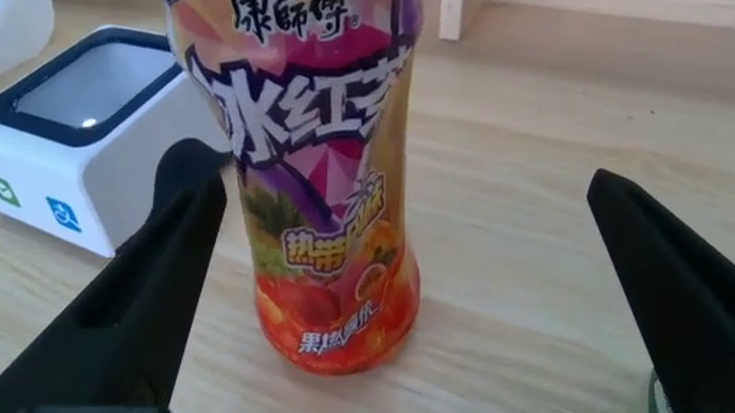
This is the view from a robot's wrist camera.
the spot at (185, 291) distance to camera: 98 mm
more remote of the spot at (571, 61) and the spot at (623, 243): the spot at (571, 61)
direct distance the spot at (239, 64)–the spot at (666, 135): 293 mm
